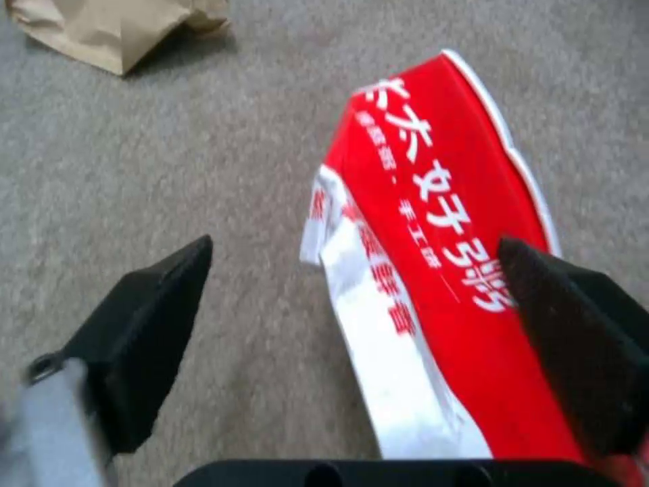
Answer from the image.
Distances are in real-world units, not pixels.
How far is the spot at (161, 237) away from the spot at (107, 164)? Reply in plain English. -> The distance from the spot at (161, 237) to the spot at (107, 164) is 7.0 cm.
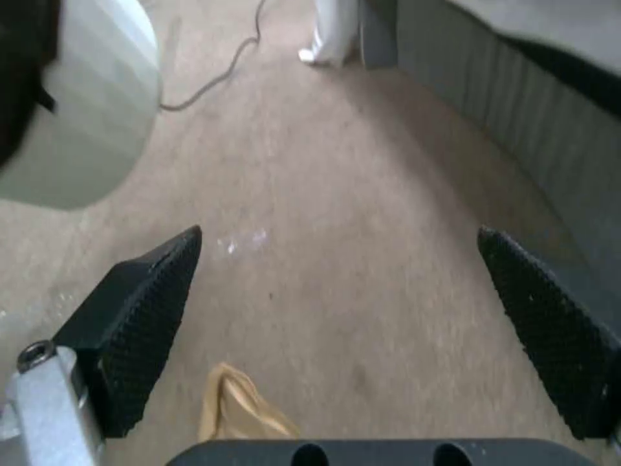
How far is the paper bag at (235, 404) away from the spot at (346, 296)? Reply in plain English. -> The distance from the paper bag at (235, 404) to the spot at (346, 296) is 19.6 cm.
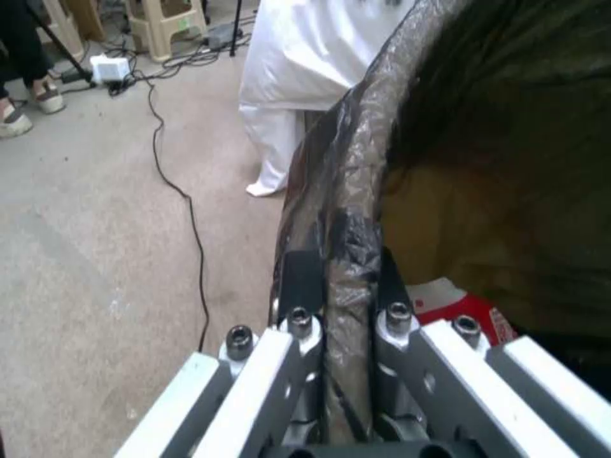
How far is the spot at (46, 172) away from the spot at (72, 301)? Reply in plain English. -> The distance from the spot at (46, 172) to the spot at (72, 301) is 57.8 cm.
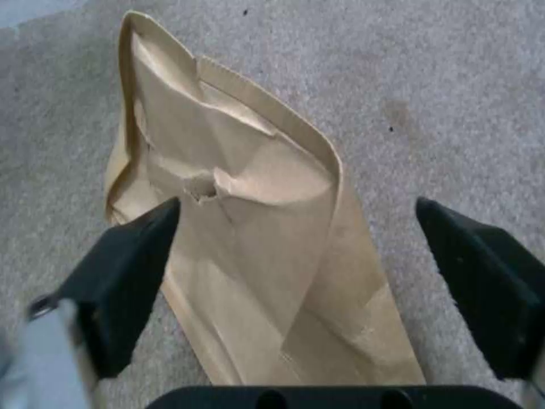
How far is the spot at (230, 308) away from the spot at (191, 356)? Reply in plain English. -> The distance from the spot at (230, 308) to the spot at (191, 356) is 2.9 cm.
